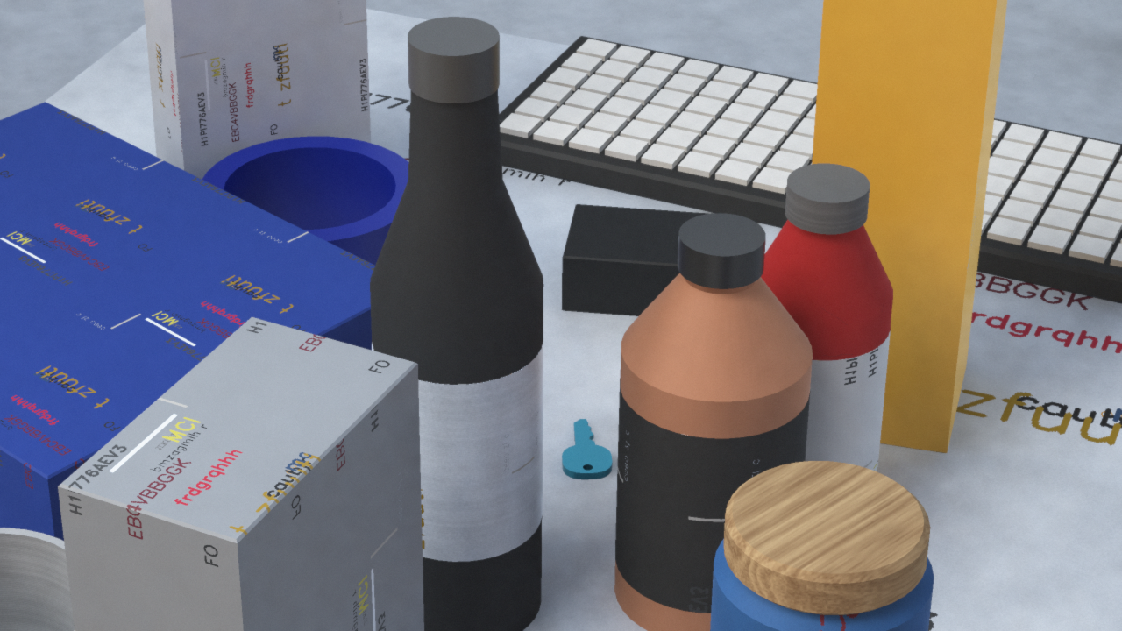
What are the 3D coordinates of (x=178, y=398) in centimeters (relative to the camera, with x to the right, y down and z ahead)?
(-11.6, 2.5, 76.1)

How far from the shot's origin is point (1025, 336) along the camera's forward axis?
3.609ft

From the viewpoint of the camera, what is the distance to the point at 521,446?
0.879 meters

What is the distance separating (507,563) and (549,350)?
0.661ft

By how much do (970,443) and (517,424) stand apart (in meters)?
0.242

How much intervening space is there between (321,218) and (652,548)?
323mm

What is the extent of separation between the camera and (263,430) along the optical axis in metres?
0.747

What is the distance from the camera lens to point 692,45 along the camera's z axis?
325.5cm

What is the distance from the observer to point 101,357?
0.929 metres

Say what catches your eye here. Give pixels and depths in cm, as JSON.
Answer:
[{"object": "key", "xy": [585, 455], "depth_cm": 101.4}, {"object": "keyboard", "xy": [767, 135], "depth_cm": 122.4}]

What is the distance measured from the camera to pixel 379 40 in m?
1.351

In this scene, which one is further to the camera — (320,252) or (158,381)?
(320,252)

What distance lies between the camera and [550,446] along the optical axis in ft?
3.361

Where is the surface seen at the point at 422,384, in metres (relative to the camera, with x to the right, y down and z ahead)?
(-0.047, 0.023, 0.855)

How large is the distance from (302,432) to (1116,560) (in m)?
0.366

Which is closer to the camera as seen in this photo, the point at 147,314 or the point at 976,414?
the point at 147,314

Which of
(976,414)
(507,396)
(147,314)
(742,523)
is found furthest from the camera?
(976,414)

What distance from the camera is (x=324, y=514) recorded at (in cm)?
74.6
